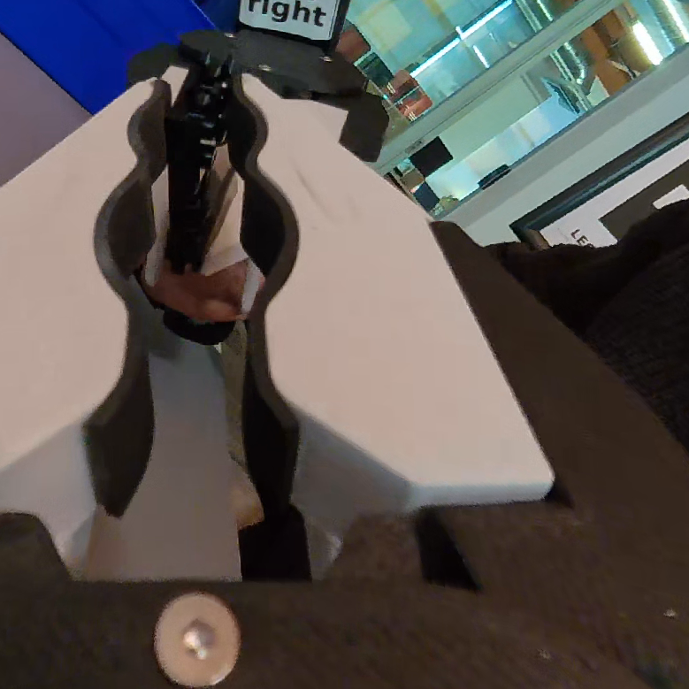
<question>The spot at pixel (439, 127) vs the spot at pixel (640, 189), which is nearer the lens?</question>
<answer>the spot at pixel (640, 189)</answer>
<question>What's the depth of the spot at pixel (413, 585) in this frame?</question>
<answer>0.066m</answer>
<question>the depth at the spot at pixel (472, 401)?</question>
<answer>0.079m</answer>
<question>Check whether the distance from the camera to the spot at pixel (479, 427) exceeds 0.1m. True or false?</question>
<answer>false</answer>
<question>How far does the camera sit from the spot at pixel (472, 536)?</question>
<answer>0.070m</answer>
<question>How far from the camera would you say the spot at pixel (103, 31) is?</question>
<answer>0.383m</answer>
